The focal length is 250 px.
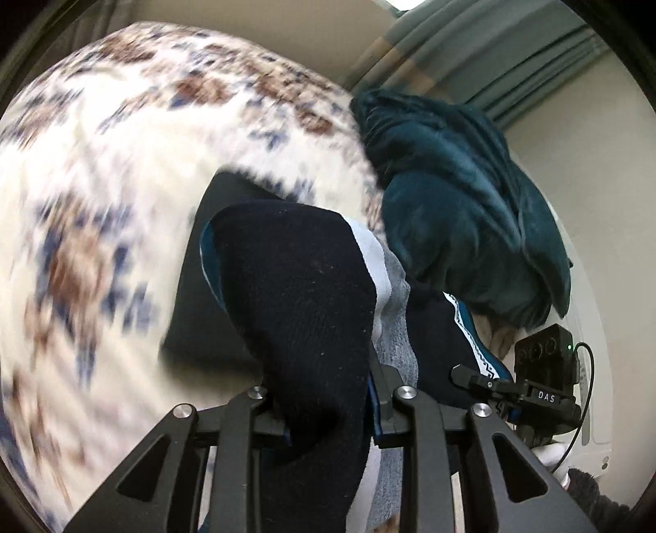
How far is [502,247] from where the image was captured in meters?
0.455

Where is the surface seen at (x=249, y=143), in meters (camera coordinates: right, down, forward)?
(-0.145, -0.247, 0.399)

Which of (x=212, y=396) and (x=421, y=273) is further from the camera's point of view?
(x=421, y=273)

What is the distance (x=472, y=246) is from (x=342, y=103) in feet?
2.124

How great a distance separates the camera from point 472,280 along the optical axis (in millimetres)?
503

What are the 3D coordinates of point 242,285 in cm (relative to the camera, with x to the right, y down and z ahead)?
(-3.0, 0.3, 8.2)

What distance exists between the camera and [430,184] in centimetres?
47.5

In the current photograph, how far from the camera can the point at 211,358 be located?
202 mm

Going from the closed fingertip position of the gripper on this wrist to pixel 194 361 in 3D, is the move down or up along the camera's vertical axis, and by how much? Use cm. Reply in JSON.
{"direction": "down", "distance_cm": 4.9}

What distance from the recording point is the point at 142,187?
238 millimetres

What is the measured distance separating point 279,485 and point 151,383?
188 mm

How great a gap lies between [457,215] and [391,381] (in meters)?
0.458

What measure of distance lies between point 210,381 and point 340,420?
0.661 ft

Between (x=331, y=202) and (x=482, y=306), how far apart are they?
50.0 centimetres

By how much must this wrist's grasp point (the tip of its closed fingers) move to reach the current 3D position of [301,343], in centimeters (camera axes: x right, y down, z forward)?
(-0.8, -1.4, -5.3)

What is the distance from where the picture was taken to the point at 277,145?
1.452ft

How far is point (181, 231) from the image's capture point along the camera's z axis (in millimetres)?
259

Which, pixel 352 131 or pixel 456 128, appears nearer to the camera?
pixel 456 128

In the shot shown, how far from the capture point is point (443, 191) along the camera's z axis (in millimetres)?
462

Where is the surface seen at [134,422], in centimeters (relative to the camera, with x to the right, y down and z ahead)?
(-17.8, 13.2, 14.9)

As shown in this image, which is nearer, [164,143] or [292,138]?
[164,143]

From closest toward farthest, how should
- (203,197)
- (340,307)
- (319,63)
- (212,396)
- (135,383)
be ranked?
(340,307) < (135,383) < (212,396) < (203,197) < (319,63)

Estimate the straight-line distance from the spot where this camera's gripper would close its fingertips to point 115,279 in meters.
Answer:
0.228

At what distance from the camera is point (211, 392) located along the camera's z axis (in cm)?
21.5

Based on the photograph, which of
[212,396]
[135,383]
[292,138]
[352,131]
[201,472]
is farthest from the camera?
[352,131]

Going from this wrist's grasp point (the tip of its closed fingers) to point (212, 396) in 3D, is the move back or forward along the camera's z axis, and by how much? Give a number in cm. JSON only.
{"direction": "forward", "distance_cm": 8.2}

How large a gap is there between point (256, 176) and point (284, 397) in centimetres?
38.5
